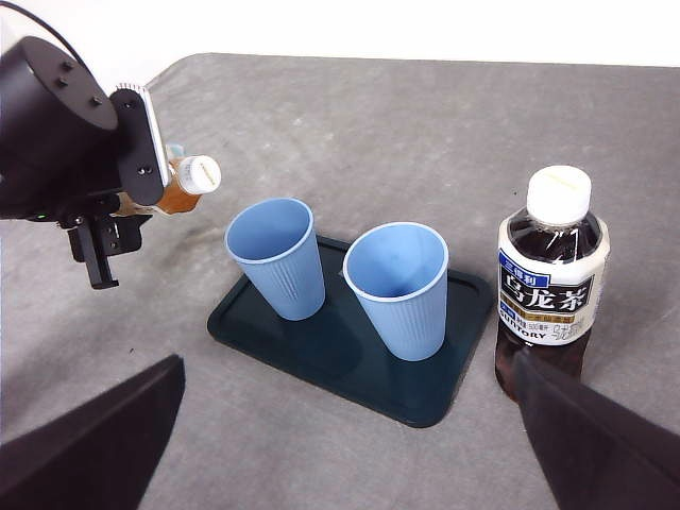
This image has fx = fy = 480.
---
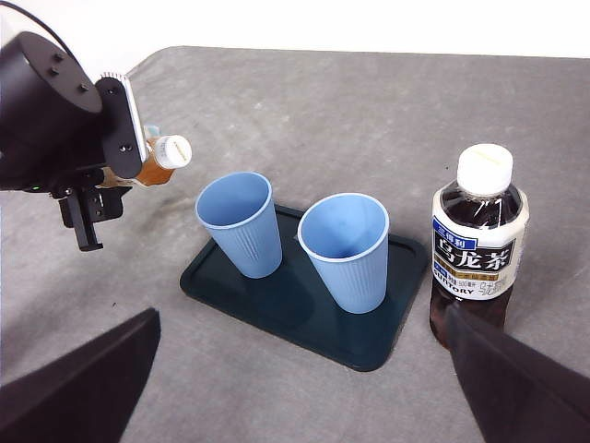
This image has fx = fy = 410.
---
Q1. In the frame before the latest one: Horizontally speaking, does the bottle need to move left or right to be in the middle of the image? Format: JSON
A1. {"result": "left"}

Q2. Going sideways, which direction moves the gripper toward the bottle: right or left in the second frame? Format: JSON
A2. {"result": "right"}

